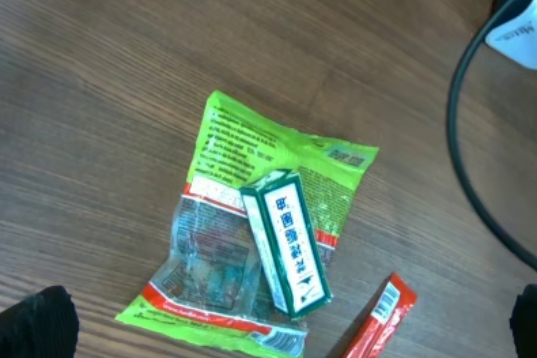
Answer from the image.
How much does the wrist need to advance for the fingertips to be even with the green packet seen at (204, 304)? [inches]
roughly 5.5 in
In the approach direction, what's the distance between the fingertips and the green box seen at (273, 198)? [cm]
roughly 17.2 cm
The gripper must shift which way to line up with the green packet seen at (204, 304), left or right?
left
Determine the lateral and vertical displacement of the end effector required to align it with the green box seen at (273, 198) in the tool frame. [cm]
left by 1.5 cm, down by 7.8 cm
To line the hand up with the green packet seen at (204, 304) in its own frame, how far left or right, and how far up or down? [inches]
left by 2.3 in, down by 5.4 in
